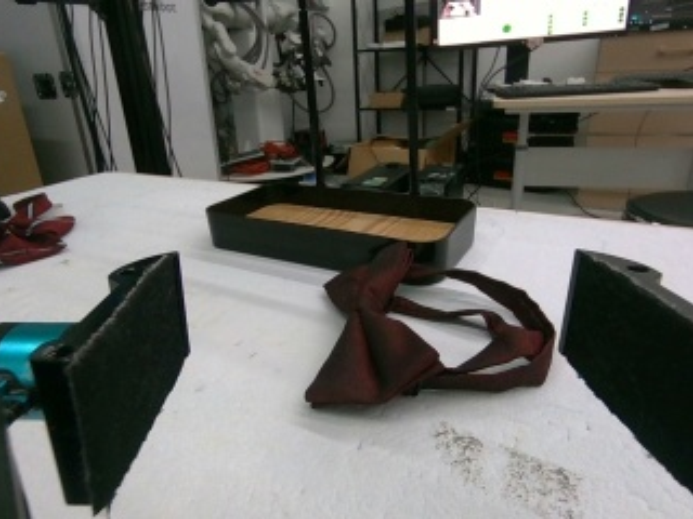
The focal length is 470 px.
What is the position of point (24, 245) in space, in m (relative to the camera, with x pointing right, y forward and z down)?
(-0.276, 0.389, -0.012)

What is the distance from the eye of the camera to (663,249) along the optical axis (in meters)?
0.335

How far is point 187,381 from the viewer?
21.8 centimetres

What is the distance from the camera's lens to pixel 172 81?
2280 millimetres

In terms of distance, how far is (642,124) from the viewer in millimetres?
2122

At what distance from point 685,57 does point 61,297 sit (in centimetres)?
247.2

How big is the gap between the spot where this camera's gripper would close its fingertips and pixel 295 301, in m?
0.179

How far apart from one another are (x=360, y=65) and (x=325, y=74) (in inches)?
9.91

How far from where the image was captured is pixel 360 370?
0.644 ft

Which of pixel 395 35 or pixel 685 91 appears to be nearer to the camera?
pixel 685 91

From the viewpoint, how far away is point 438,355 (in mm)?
186

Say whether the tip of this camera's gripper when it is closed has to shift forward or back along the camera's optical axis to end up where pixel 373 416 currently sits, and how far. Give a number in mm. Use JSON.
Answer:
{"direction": "forward", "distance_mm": 81}

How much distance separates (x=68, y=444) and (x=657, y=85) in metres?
1.696

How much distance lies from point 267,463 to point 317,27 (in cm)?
336.7

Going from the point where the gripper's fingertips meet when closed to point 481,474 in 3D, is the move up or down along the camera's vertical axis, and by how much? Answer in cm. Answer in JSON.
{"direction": "down", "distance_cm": 6.8}

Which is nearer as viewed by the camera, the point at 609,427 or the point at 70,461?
the point at 70,461

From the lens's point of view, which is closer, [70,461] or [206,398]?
[70,461]

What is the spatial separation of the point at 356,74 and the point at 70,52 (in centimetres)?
207.1

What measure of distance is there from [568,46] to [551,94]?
1544 millimetres

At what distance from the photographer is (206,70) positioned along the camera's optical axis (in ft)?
8.207

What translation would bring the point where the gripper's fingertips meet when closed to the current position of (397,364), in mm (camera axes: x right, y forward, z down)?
(17, 77, 36)

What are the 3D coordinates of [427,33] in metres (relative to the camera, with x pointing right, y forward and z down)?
(0.490, 2.876, -1.377)

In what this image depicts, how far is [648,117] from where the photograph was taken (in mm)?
2100

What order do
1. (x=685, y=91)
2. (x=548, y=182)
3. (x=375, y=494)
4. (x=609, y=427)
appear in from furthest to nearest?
(x=548, y=182) → (x=685, y=91) → (x=609, y=427) → (x=375, y=494)

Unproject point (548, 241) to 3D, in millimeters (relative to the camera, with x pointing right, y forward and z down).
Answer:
(151, 359, -14)

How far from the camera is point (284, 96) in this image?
131.08 inches

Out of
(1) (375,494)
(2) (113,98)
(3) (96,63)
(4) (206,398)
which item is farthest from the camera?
(2) (113,98)
